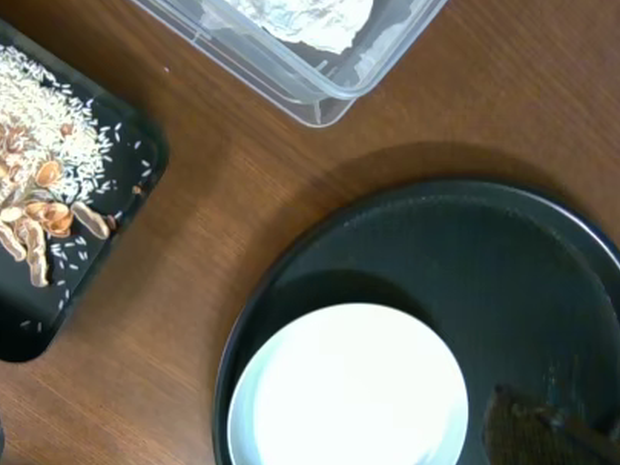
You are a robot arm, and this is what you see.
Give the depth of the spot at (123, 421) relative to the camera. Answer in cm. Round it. 36
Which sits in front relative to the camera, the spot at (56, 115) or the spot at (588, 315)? spot at (56, 115)
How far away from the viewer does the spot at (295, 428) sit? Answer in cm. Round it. 39
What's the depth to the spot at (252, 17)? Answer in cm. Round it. 34
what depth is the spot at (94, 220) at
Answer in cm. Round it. 34
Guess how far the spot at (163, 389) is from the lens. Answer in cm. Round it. 36
